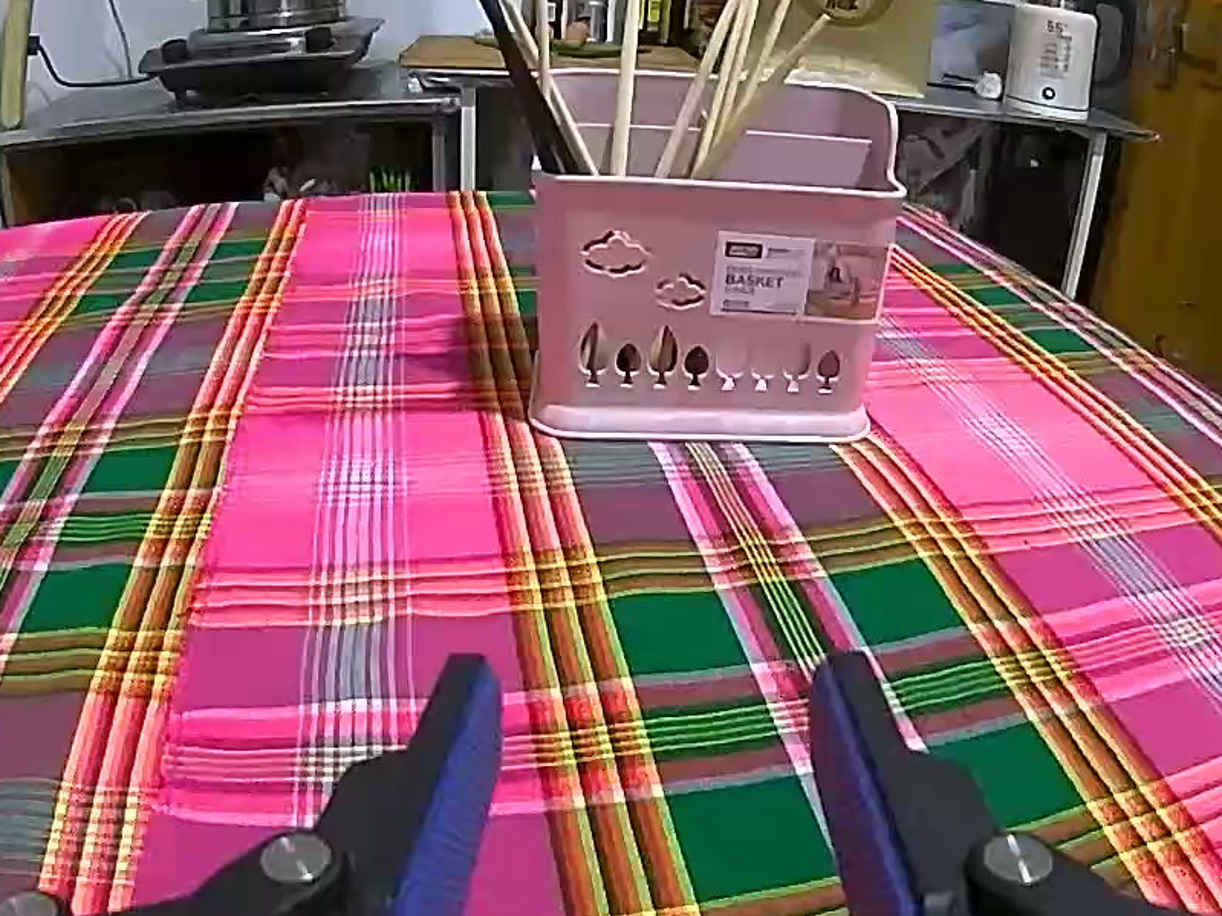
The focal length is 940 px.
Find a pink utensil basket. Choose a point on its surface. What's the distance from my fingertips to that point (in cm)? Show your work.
Where the fingertips would meet: at (648, 680), depth ≈ 13.1 cm
Pink utensil basket: at (693, 305), depth ≈ 36.9 cm
Forward = object depth - fingertip depth = 36.9 - 13.1 = 23.8 cm
Right of the fingertips ≈ 1.7 cm
Down from the fingertips ≈ -8.6 cm
Distance = sqrt(forward^2 + right^2 + down^2) = sqrt(23.8^2 + 1.7^2 + (-8.6)^2) = 25.4 cm
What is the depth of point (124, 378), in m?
0.408
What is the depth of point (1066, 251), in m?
1.480
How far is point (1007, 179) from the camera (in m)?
1.665
